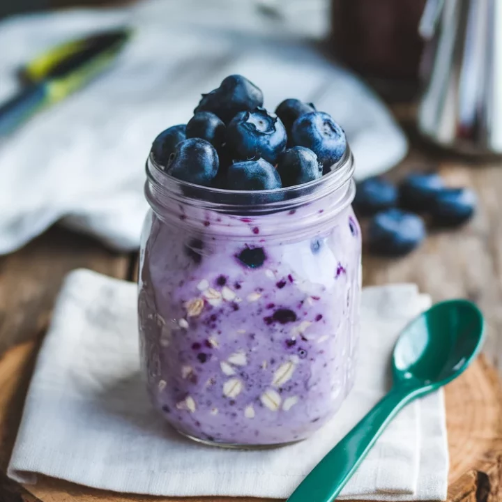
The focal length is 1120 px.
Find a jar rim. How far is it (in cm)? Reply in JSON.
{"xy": [222, 196], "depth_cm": 35.1}
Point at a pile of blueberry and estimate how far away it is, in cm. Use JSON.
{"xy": [249, 141], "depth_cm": 35.1}
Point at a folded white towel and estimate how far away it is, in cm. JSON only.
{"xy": [155, 459], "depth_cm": 39.2}
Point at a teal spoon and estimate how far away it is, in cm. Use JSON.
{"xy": [412, 381], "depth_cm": 42.5}
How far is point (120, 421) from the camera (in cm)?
40.9
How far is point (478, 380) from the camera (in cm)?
43.8
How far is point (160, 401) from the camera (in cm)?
39.7
